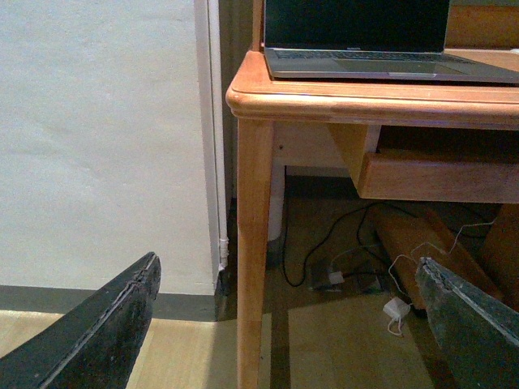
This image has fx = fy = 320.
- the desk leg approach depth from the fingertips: 25 cm.
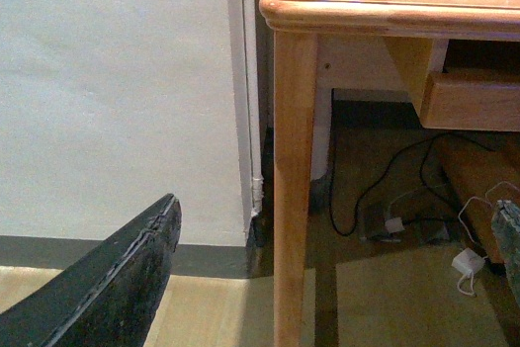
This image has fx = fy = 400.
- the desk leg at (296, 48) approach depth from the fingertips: 25 cm.
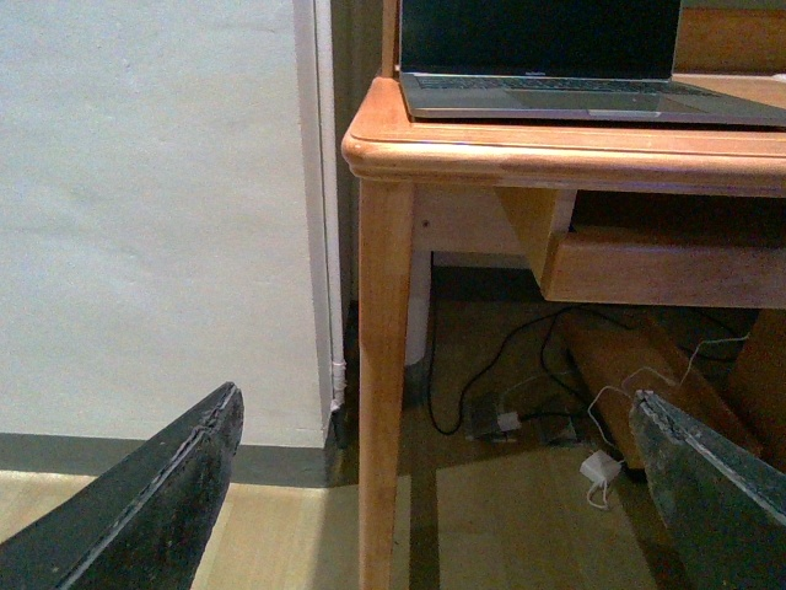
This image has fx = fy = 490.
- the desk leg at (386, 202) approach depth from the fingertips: 25 cm.
